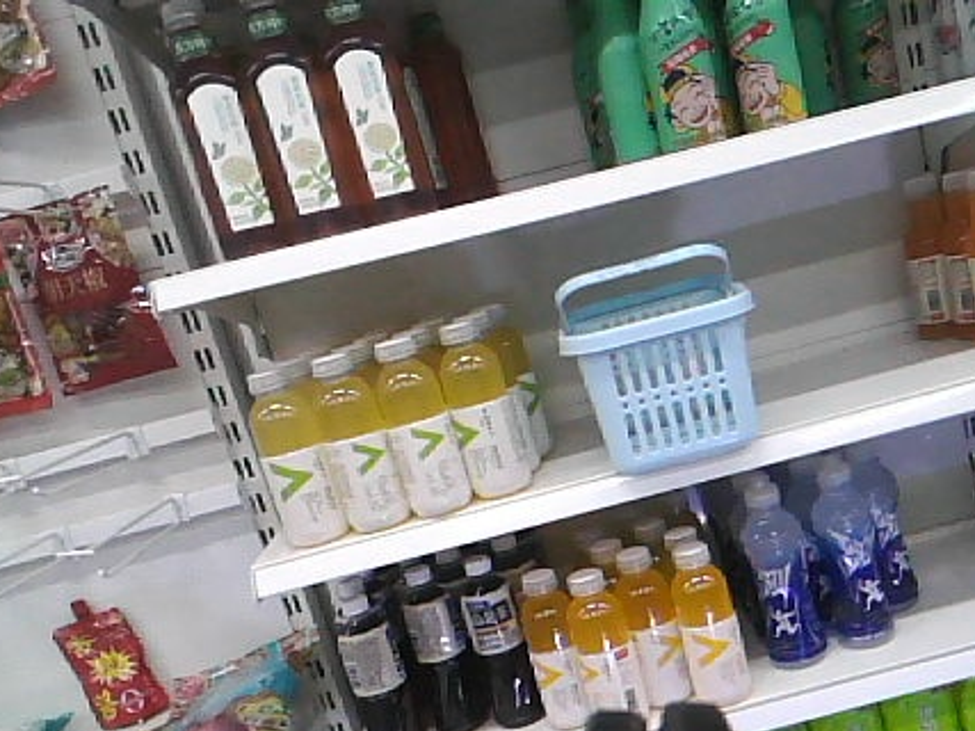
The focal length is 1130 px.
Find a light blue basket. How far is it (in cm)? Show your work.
Location: (661, 352)
Edge pixels: (585, 381), (744, 338)
Apparent size = √((744 − 585)² + (381 − 338)²) = 165 px
Physical size ≈ 16.0 cm
Distance from the camera = focal length × physical size / apparent size = 1130 × 16.0 / 165 = 109.6 cm
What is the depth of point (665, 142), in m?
1.122
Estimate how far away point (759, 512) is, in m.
1.277
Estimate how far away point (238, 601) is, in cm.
150.4
